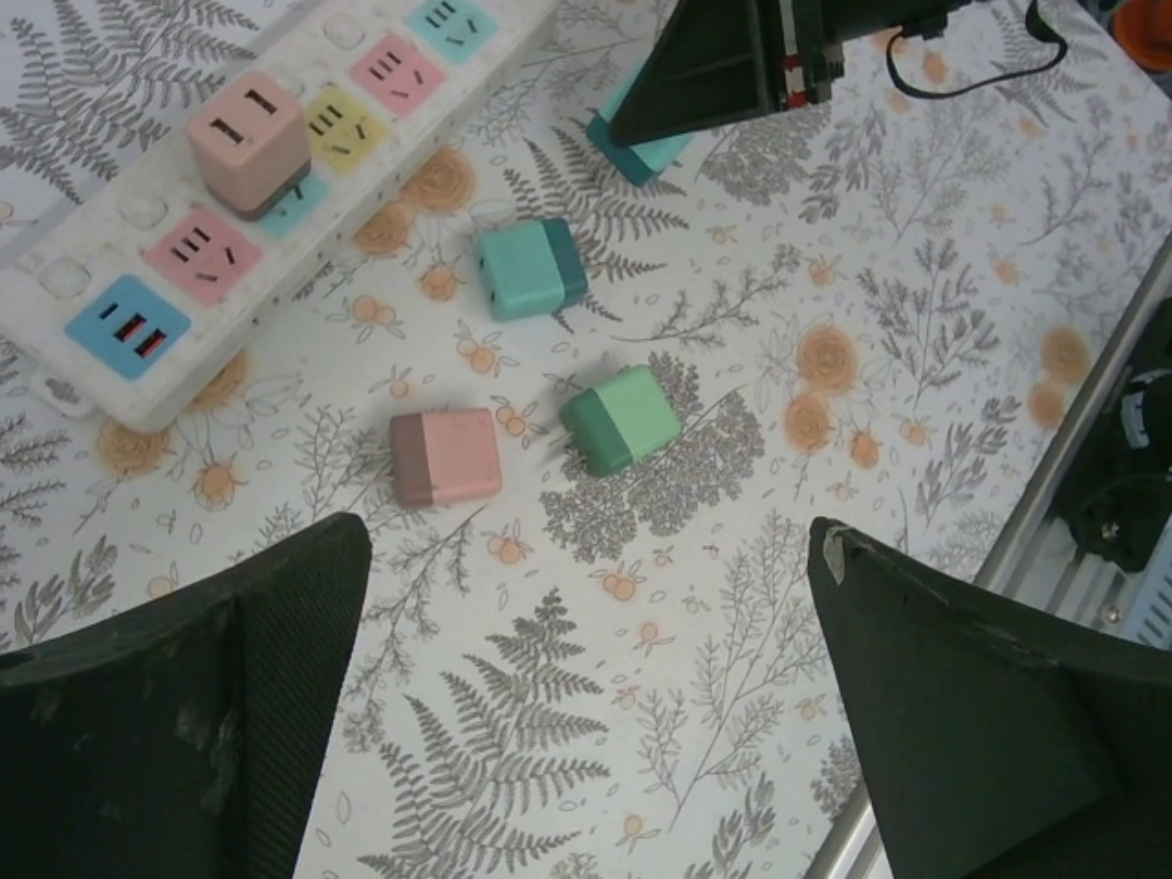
Input: Determine the 3D coordinates of the blue outlet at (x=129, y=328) in the camera frame, defined as x right, y down, z forward, and express them in meters.
Output: (-0.182, -0.045, 0.287)
Input: Compute the position of the plug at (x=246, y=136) relative to the camera in meters. Axis convention: x right, y down, z forward.
Output: (-0.126, -0.115, 0.269)
